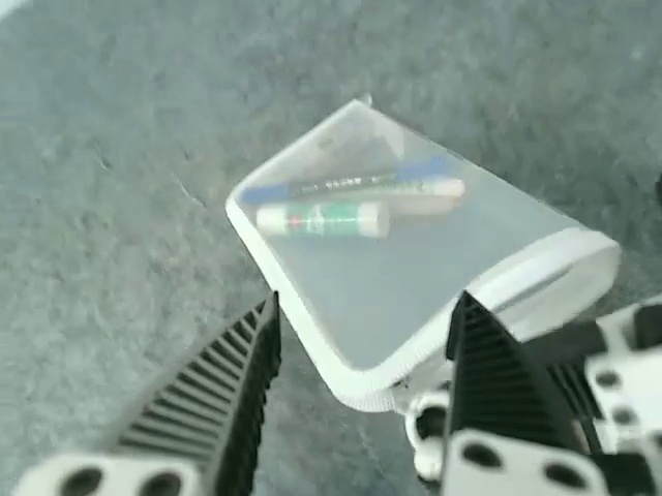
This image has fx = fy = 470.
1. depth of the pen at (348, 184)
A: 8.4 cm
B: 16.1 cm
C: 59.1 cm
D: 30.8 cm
D
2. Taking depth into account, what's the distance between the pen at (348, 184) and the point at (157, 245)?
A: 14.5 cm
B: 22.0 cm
A
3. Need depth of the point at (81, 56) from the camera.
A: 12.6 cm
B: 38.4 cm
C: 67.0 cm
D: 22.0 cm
B
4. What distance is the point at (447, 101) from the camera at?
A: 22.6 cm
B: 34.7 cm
B
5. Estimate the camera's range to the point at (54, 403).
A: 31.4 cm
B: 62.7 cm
A
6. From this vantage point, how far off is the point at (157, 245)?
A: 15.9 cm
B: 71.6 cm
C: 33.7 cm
C
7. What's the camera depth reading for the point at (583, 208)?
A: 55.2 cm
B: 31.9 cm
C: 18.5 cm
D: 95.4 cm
B
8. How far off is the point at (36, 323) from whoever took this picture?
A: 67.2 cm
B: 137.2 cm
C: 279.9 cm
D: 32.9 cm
D
